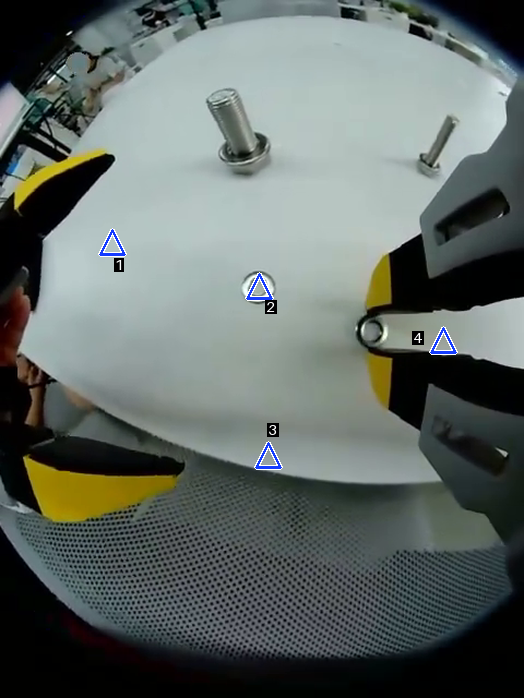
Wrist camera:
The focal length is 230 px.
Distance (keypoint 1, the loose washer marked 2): 5.7 inches
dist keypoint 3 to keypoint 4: 5.3 inches
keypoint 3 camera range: 5.4 inches
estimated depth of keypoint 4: 4.5 inches
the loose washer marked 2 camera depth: 5.3 inches
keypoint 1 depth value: 6.2 inches
